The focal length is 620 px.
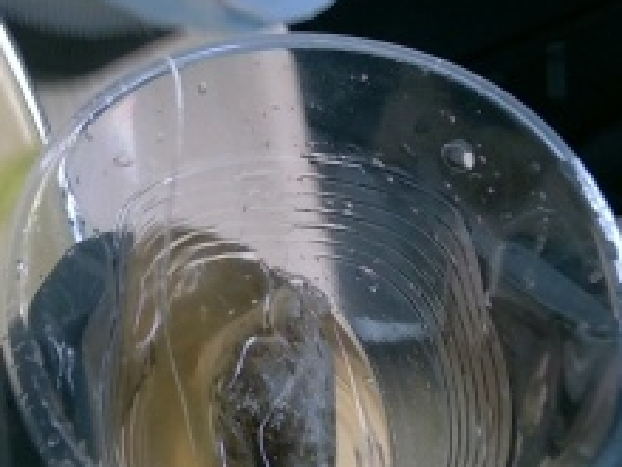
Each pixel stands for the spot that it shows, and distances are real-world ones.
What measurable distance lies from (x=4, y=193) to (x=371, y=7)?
1.719 meters

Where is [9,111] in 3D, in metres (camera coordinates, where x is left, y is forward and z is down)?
(0.075, 0.145, -0.030)

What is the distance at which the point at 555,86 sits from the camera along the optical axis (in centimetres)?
174.8

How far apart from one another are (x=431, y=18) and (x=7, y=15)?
5.116 feet

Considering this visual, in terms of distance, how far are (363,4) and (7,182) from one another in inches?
67.99

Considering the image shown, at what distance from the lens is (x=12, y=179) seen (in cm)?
14.8

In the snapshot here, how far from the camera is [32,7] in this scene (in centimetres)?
25.2

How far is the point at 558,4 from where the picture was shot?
4.995ft

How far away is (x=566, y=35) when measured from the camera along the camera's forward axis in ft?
5.065

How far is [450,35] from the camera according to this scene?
1.662 m

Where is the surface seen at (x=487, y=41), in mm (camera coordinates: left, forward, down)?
(-441, 1620, -488)

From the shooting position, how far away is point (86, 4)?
25.2 cm

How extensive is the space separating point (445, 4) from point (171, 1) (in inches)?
61.18

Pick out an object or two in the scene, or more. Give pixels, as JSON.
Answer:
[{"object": "clear plastic cup", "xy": [326, 307]}, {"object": "teabag", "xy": [278, 425]}]

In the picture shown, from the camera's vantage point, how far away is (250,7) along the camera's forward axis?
0.786 ft
